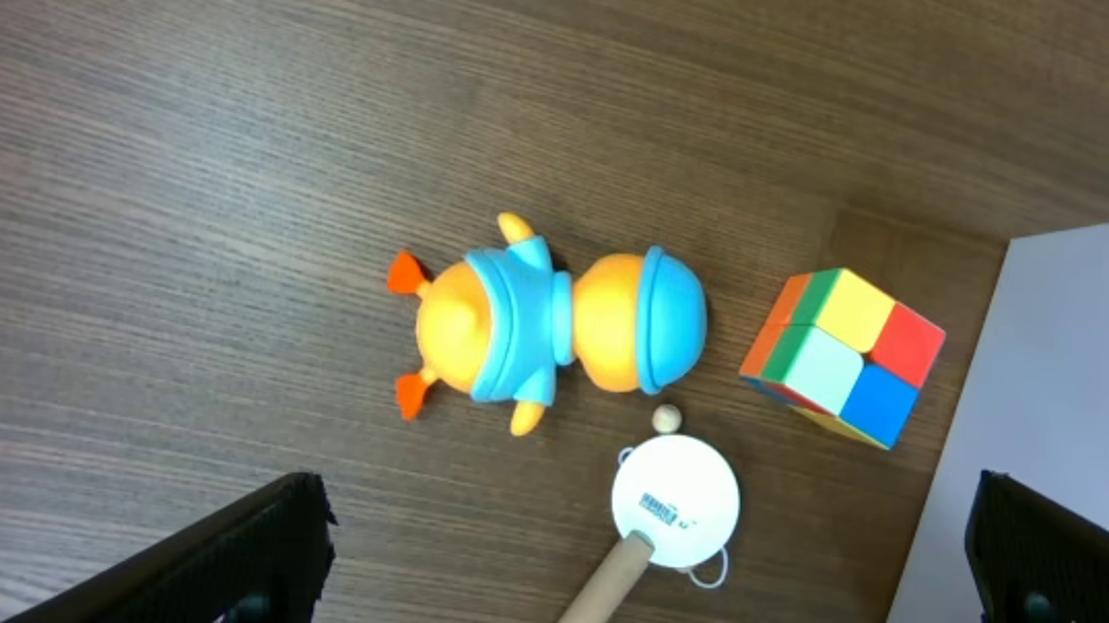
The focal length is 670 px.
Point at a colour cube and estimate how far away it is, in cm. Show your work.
Pixel: (844, 355)
Edge pixels: (771, 311), (918, 395)
Apparent size = √((918 - 771)² + (395 - 311)²) = 169 px
Actual size ≈ 6.6 cm
Depth = focal length · actual size / apparent size = 670 · 6.6 / 169 = 26.2 cm
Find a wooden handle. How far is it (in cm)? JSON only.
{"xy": [602, 591], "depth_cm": 25.4}
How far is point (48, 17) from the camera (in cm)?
24.5
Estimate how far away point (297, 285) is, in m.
0.255
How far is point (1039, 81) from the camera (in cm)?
33.0
